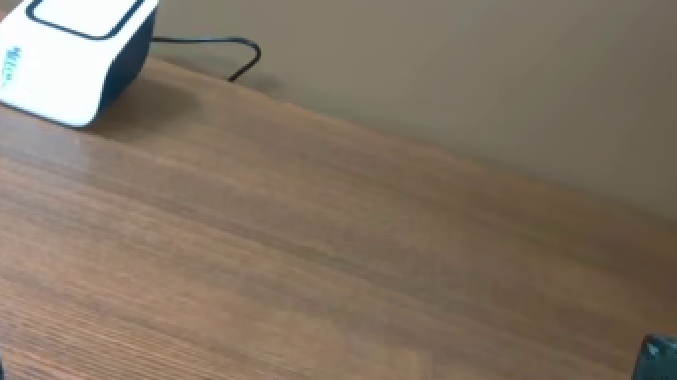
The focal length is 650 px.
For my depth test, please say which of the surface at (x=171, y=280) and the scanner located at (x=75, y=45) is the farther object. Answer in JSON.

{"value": "scanner located at (x=75, y=45)"}

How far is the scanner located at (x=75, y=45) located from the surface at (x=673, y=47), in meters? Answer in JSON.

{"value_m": 0.511}

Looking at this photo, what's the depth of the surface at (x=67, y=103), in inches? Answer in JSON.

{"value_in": 18.5}

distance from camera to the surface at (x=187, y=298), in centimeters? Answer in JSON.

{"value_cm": 36.9}

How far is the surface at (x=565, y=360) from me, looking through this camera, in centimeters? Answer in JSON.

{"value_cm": 42.6}

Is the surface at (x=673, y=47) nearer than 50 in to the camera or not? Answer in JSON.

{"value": true}

